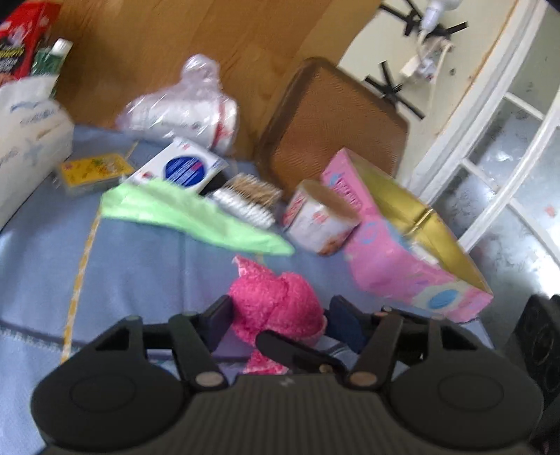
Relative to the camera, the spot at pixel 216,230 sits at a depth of 226 mm.
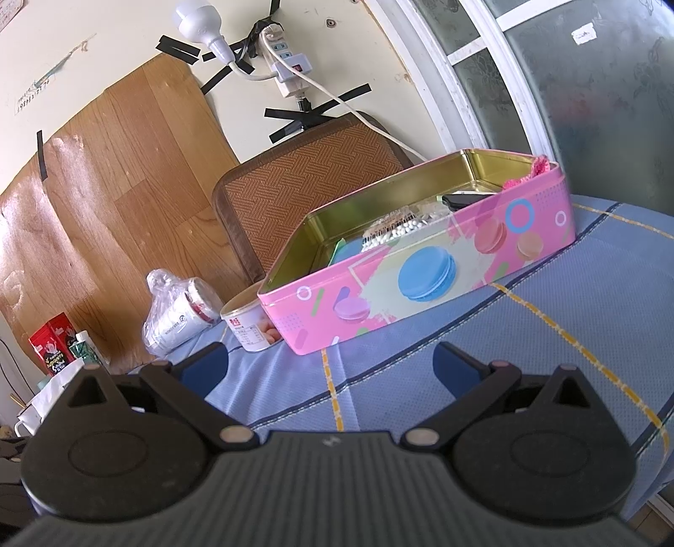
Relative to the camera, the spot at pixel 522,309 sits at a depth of 189 mm.
